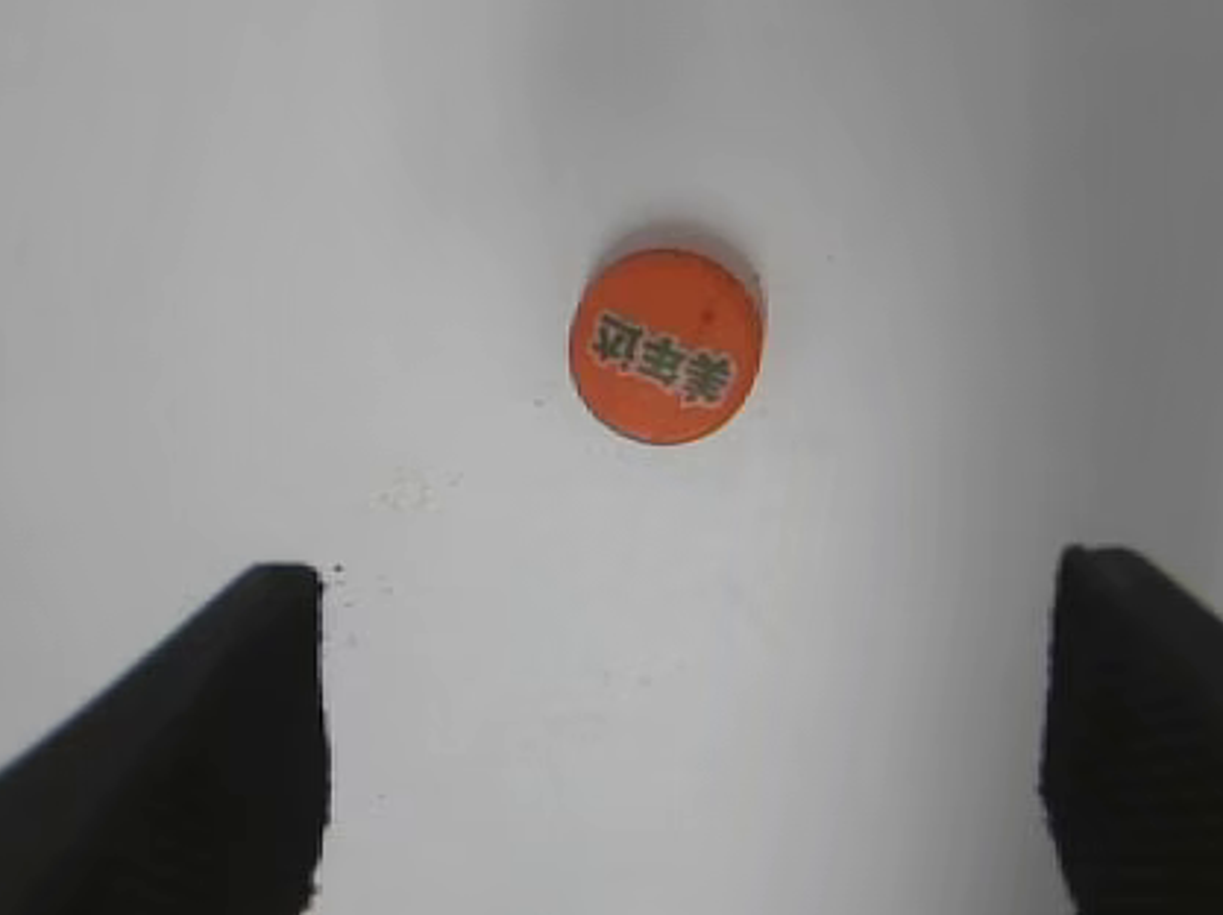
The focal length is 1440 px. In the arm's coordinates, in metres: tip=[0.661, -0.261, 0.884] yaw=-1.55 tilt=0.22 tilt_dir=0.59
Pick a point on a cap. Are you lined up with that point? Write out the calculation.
Cap: at (673, 338)
Going straight down, the gripper lands at: (753, 385)
Error right in the picture ≈ -0.012 m
Error up in the picture ≈ 0.007 m
Picture right, in the arm's axes = (cos(yaw), sin(yaw)) = (cos(-1.55), sin(-1.55)) = (0.021, -1.000)
Picture up, in the arm's axes = (-sin(yaw), cos(yaw)) = (1.000, 0.021)
Move = error right × picture right + error up × picture up = -0.012 × (0.021, -1.000) + 0.007 × (1.000, 0.021) = (0.007, 0.012) m
Target = tip + move = (0.661, -0.261) + (0.007, 0.012) = (0.668, -0.249) m
Length of the move = √(0.007² + 0.012²) = 0.014 m
Lined up (within 0.02 m)? 0.014 < 0.02, so yes
